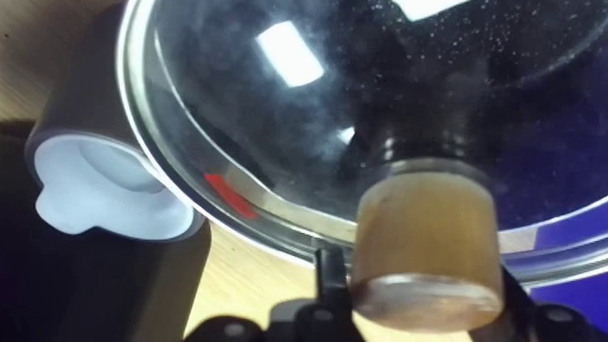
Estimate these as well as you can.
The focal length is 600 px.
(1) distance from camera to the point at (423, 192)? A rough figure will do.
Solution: 0.15 m
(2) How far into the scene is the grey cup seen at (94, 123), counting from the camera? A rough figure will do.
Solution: 0.25 m
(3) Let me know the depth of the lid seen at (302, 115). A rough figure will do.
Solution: 0.16 m
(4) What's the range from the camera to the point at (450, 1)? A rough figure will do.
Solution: 0.13 m
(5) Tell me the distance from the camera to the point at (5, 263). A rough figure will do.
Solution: 0.31 m
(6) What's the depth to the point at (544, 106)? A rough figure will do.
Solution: 0.15 m
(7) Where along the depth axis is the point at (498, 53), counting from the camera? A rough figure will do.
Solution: 0.14 m
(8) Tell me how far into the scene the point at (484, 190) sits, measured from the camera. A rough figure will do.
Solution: 0.16 m
